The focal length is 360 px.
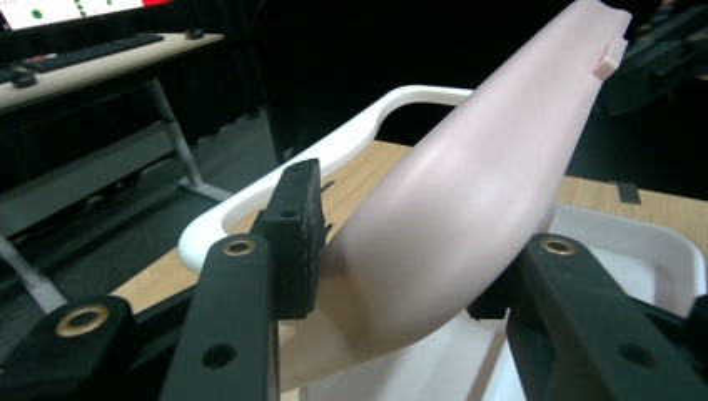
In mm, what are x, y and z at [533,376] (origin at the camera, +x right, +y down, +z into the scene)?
(33, 33, 67)

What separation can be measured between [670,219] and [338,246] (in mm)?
493

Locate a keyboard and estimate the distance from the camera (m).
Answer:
(92, 49), 1.291 m

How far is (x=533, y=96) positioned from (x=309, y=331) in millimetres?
85

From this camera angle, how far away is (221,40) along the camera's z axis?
1.195 metres

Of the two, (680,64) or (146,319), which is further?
(680,64)

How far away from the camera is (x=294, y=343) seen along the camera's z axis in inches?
3.81

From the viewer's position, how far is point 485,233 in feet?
0.234

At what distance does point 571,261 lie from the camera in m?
0.070

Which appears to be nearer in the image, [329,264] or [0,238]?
[329,264]

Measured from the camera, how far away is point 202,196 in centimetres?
182.8

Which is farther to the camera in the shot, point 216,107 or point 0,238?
point 216,107

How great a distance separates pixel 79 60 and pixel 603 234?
1.492 metres

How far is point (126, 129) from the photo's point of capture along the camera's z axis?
188.8cm

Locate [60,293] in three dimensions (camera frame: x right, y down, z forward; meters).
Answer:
(-1.131, 0.356, 1.386)

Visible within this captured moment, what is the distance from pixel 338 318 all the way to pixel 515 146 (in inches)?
2.25

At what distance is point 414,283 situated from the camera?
0.074m

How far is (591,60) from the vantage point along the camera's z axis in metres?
0.125
